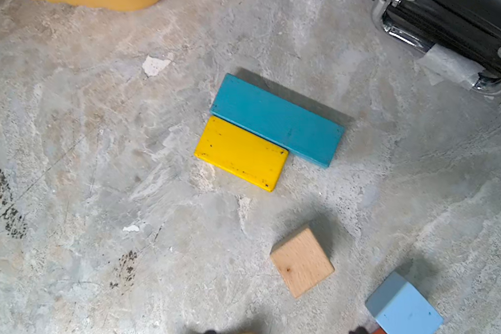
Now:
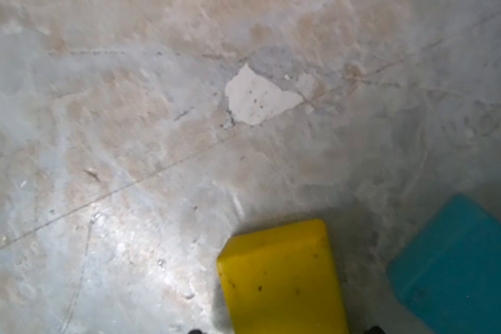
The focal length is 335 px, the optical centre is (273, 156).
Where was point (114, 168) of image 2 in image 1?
[105, 108]
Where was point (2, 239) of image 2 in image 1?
[59, 156]
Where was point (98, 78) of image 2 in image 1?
[94, 77]
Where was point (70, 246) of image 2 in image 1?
[89, 148]
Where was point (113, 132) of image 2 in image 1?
[102, 95]
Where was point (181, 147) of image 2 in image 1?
[130, 92]
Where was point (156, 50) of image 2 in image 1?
[114, 61]
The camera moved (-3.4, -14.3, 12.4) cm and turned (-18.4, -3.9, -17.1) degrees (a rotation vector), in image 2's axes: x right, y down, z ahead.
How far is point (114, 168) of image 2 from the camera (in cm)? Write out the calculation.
In image 1: (105, 108)
Lens distortion: small
Corrected for the turn = (105, 108) rotated by (18.4, 3.9, 17.1) degrees = (153, -58)
Parallax in y = -58 − 168 = -226 px
Pixels from centre = -58 − 156 = -214 px
Depth = (focal length × move down − pixels from centre × move ahead) / parallax = (335 × (-14.3) − (-214) × 12.4) / (-226) = (-4790.5 − (-2653.6)) / (-226) = -2136.9 / (-226) = 9.5 cm
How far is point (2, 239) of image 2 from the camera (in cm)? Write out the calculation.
In image 1: (59, 156)
Lens distortion: small, but non-square pixels can throw off triangulation
Depth by eye ≈ 10.5 cm
